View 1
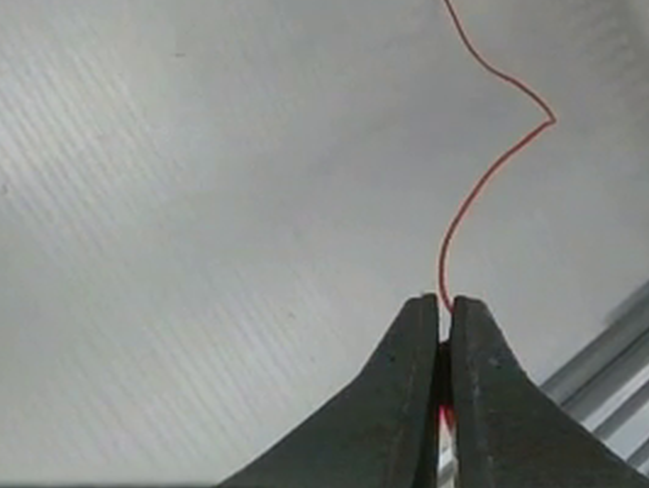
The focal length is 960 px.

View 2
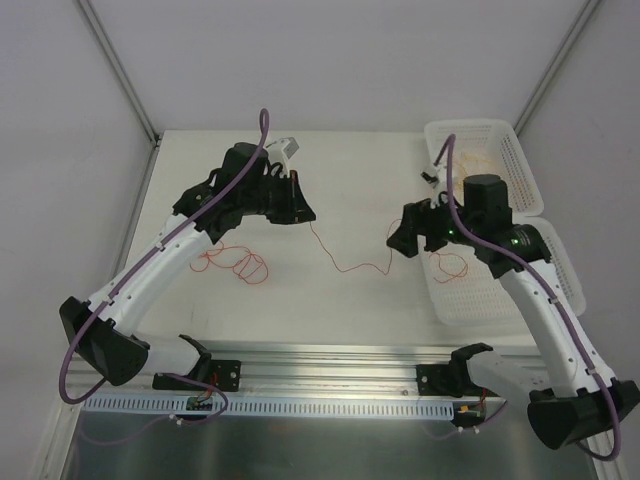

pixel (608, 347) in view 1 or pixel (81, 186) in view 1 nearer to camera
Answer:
pixel (81, 186) in view 1
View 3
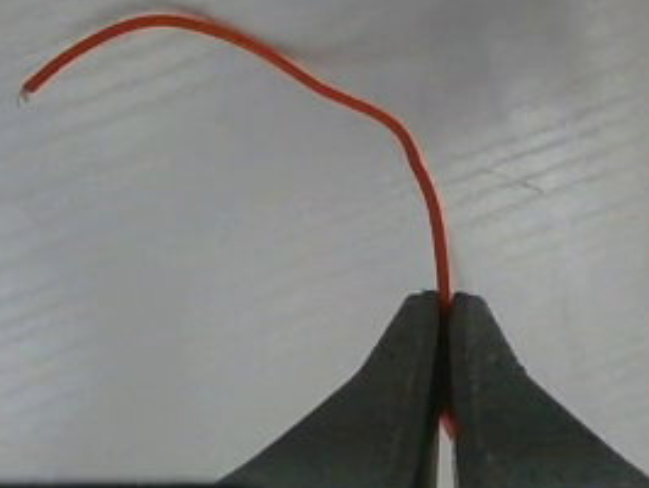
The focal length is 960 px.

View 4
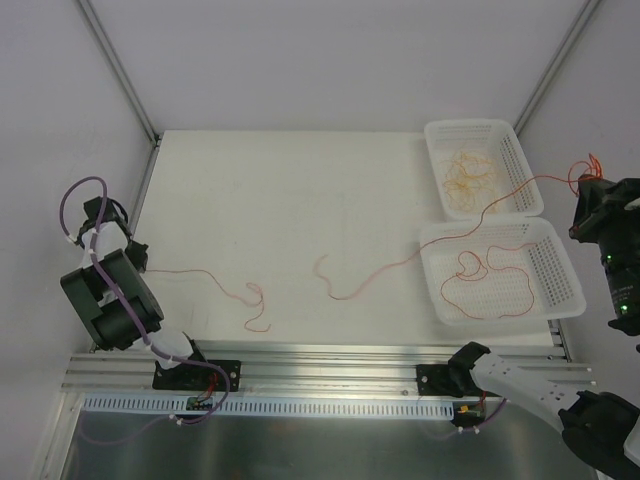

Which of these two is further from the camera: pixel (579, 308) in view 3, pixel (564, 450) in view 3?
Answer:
pixel (579, 308) in view 3
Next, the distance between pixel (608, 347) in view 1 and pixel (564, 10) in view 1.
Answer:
about 7.2 in
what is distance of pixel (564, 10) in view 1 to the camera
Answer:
about 18.8 in
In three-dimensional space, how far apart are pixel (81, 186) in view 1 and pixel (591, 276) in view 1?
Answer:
about 10.4 in
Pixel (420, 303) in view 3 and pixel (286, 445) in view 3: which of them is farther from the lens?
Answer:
pixel (420, 303) in view 3
